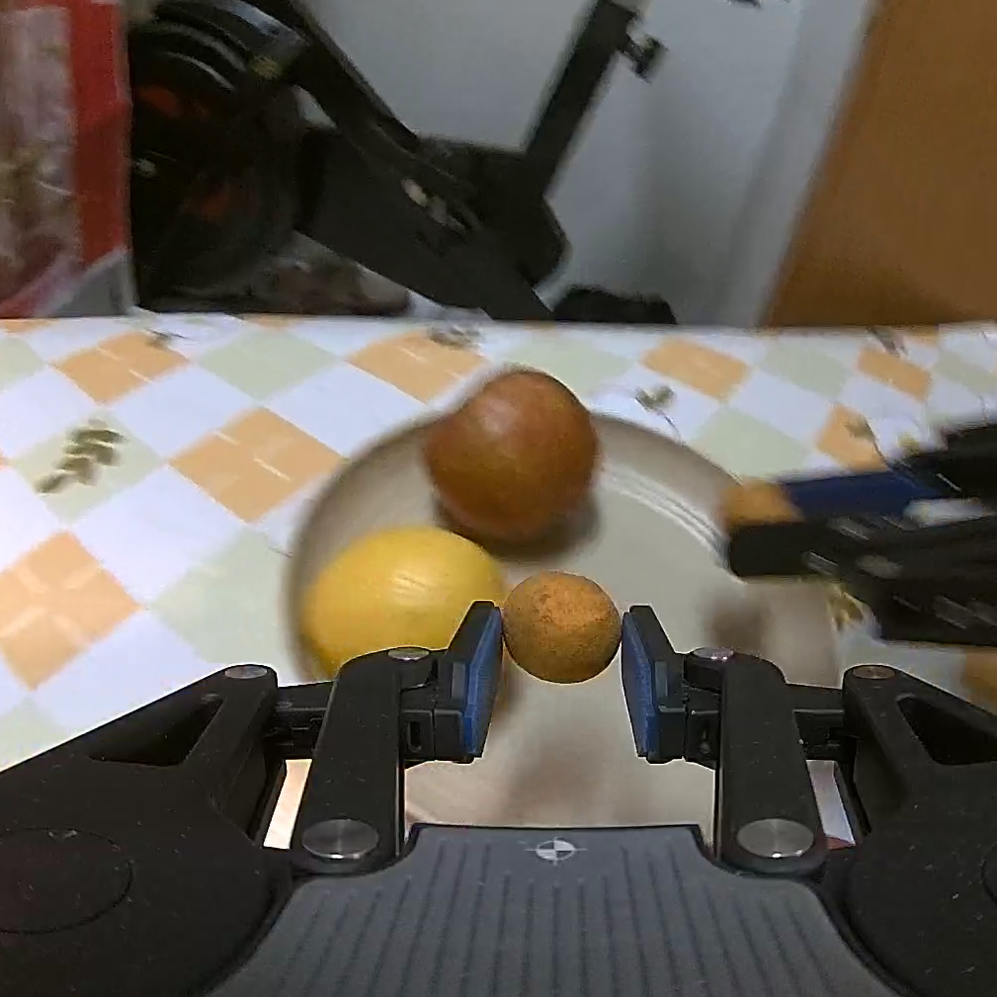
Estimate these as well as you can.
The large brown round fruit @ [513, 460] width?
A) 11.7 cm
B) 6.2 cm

B

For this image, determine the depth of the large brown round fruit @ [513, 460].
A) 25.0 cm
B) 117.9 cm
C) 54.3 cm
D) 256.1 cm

A

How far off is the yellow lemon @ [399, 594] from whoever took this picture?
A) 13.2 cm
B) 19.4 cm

B

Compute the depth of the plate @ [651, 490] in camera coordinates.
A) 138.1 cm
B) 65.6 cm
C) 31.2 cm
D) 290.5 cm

C

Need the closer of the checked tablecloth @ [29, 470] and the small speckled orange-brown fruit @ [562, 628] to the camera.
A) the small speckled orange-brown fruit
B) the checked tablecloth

A

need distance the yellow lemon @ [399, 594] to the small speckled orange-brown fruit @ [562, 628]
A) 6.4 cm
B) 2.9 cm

A

